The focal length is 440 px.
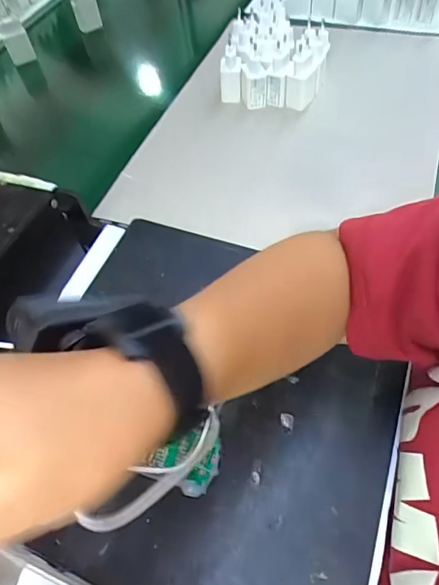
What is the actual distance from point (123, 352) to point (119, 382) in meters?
0.013

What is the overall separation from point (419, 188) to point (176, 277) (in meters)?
0.689

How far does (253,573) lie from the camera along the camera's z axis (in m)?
0.285

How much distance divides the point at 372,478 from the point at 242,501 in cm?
9.2

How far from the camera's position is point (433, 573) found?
232mm

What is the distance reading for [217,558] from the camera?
0.955 feet

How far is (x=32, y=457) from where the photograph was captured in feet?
0.449

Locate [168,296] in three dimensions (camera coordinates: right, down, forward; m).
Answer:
(-0.048, 0.004, 0.420)

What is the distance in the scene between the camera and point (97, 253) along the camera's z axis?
459 millimetres

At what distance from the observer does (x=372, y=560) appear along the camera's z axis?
28.3 centimetres

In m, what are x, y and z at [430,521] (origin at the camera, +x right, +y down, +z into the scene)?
(0.115, 0.124, 0.240)

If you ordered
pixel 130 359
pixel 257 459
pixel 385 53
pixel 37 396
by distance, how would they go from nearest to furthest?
pixel 37 396, pixel 130 359, pixel 257 459, pixel 385 53

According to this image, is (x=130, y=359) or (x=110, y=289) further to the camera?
(x=110, y=289)

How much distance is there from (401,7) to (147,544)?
0.734 metres

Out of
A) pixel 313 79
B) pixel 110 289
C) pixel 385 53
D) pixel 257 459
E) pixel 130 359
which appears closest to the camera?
pixel 130 359

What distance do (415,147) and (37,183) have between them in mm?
713

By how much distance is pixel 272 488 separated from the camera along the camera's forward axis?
1.025 feet

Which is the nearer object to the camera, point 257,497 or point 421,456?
point 421,456

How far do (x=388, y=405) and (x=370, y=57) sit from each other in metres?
0.578

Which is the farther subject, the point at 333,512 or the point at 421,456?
the point at 333,512

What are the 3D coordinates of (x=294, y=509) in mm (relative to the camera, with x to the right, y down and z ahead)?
(52, 148, 303)

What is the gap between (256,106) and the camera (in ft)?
1.986

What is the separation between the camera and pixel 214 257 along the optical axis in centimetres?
43.5
